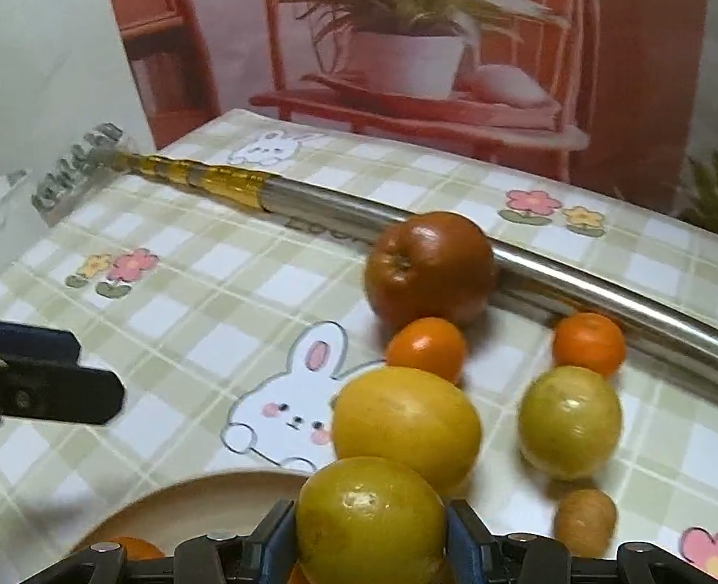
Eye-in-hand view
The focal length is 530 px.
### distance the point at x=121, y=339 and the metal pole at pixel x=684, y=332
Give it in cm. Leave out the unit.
32.8

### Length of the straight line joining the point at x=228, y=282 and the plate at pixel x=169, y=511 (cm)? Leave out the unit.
17.6

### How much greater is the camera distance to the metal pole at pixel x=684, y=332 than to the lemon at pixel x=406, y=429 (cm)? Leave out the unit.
4.3

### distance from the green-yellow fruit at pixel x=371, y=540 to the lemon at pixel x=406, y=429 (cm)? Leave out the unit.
7.4

